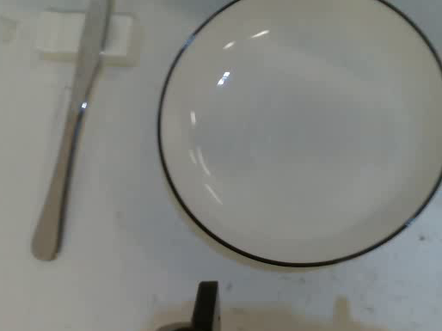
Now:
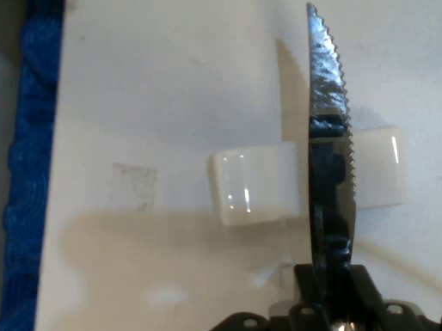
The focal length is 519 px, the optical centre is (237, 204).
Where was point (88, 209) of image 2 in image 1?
out of view
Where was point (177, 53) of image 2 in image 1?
out of view
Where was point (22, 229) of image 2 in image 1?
out of view
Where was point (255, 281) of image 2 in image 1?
[48, 95]
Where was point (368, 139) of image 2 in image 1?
[116, 22]
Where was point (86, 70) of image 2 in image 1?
out of view
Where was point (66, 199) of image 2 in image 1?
out of view
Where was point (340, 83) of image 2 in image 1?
out of view
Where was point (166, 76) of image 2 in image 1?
out of view
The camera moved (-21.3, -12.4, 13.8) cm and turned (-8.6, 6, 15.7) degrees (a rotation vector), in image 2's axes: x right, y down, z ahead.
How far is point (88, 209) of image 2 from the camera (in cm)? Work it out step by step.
In image 1: out of view, so can't triangulate
Estimated depth ≈ 22.7 cm
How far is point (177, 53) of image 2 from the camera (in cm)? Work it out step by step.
In image 1: out of view, so can't triangulate
Estimated depth ≈ 22.2 cm
